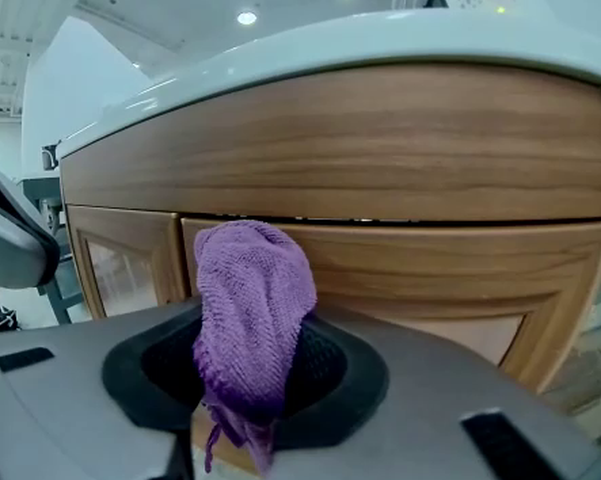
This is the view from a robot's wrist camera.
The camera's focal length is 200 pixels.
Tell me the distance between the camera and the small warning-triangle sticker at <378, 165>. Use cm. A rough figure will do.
no small warning-triangle sticker visible

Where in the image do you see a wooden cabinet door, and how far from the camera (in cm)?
<432, 263>, 9 centimetres

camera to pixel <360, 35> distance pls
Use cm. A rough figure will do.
6

